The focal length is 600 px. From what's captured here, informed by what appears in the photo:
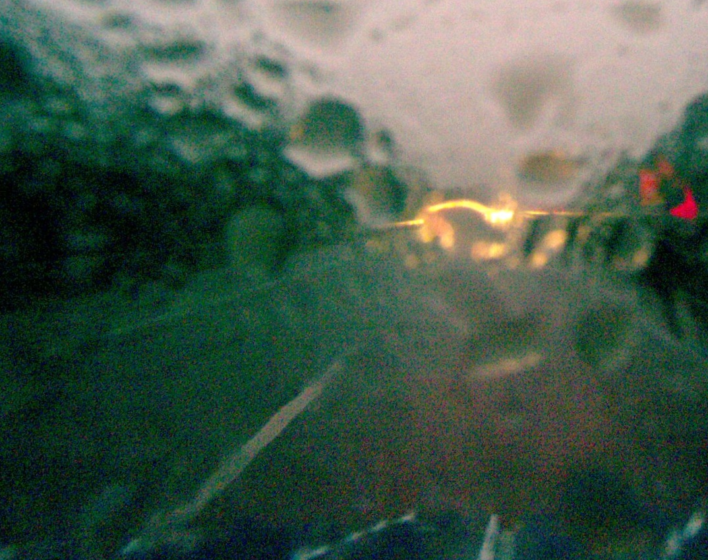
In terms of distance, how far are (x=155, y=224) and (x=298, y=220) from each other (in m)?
8.45

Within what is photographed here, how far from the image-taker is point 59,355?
8991 millimetres

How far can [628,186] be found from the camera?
69948 mm

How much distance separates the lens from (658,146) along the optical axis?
67.8 m

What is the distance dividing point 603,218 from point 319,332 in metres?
17.8

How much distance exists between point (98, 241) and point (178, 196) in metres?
5.67

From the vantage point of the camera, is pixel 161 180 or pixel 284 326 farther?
pixel 161 180

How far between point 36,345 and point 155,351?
6.81ft

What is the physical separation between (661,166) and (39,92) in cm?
6606

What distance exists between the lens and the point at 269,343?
8.72 meters

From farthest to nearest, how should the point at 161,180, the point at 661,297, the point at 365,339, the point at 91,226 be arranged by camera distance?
the point at 161,180 → the point at 91,226 → the point at 661,297 → the point at 365,339

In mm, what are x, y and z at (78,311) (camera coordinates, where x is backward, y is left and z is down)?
(-13221, 5026, 507)

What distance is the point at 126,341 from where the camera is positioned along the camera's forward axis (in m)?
9.70

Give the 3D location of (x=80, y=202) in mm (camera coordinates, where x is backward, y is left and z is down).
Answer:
(-34095, 13184, -4113)

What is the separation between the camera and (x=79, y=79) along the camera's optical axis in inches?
2756

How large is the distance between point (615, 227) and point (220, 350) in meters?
16.7

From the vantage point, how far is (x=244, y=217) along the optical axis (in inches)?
1936

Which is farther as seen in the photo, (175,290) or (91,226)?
(91,226)

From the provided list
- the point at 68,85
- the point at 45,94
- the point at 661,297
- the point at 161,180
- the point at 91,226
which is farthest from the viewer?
the point at 68,85

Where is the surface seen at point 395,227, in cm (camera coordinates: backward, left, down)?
(-5572, -409, -486)

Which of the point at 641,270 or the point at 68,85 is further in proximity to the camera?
the point at 68,85

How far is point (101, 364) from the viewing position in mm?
8213

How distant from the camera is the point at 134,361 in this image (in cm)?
844
